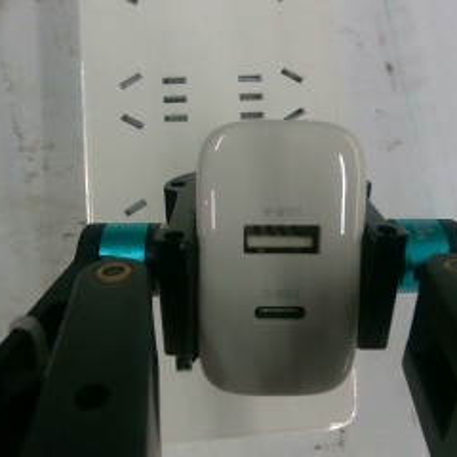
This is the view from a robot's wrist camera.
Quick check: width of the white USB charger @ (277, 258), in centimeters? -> 3.3
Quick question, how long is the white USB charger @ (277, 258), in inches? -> 2.3
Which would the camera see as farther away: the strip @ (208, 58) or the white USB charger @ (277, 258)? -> strip
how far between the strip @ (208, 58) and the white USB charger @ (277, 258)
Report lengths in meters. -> 0.083
